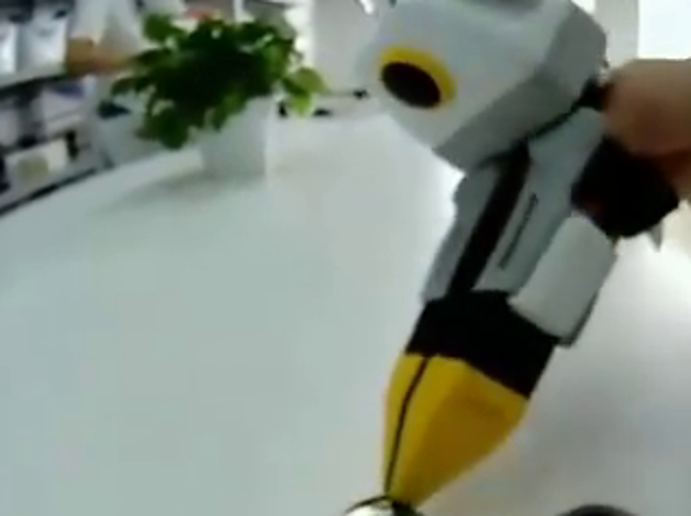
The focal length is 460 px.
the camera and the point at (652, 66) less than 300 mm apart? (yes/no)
Yes
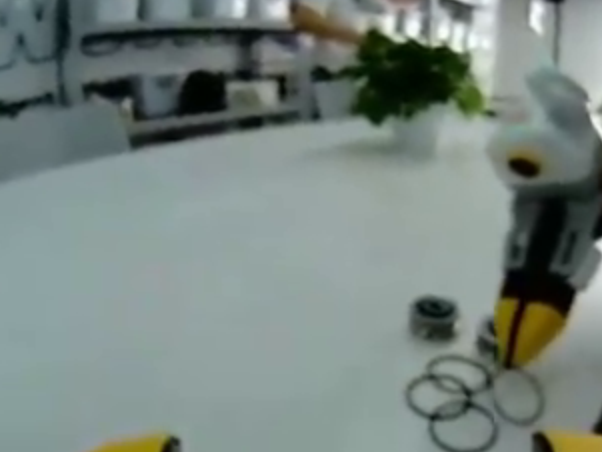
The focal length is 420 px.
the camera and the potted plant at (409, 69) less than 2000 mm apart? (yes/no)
Yes
